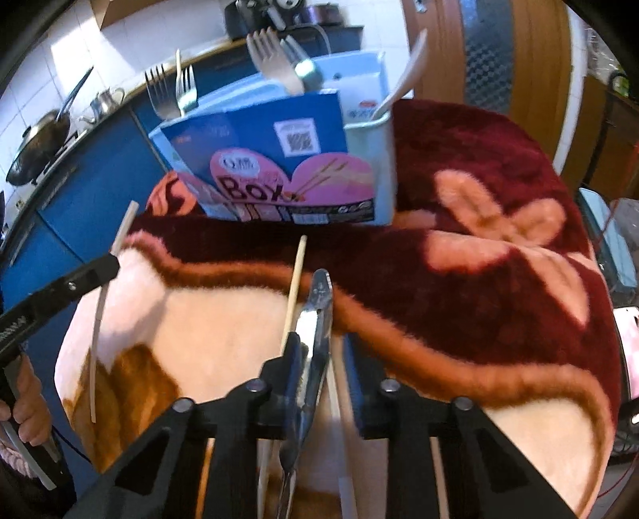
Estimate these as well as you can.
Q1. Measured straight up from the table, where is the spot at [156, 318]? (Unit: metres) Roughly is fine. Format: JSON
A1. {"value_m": 0.00}

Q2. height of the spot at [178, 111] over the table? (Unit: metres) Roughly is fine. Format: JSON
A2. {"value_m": 0.11}

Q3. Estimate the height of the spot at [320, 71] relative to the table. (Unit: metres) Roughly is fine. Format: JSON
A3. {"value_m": 0.10}

